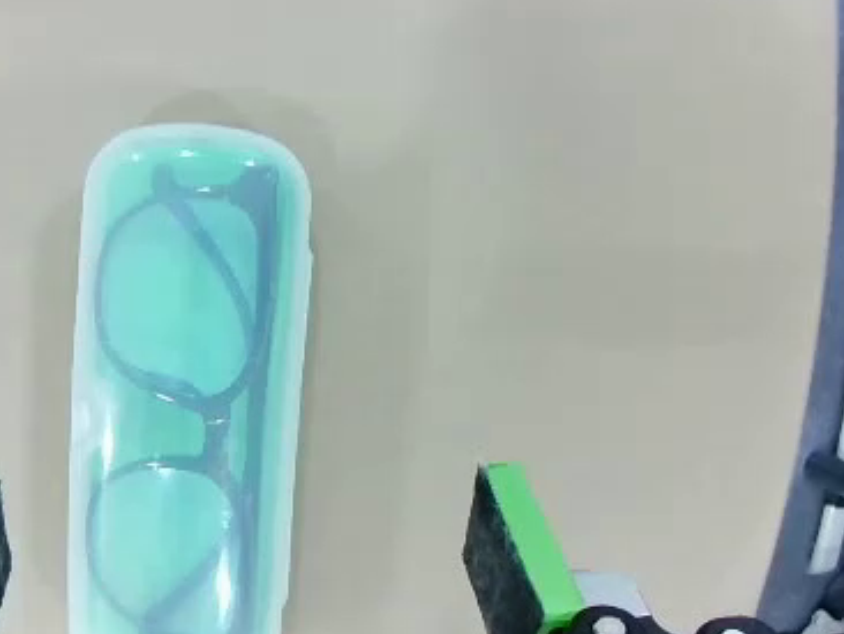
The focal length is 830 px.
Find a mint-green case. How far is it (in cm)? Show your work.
Position in the image: (192, 404)
Edge pixels: (69, 408), (299, 423)
Size in pixels = √((299 − 69)² + (423 − 408)²) = 230 px
Real size ≈ 6.5 cm
Distance from the camera = focal length × real size / size in pixels = 830 × 6.5 / 230 = 23.5 cm
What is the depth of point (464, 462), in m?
0.244
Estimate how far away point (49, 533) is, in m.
0.232
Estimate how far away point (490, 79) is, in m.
0.243
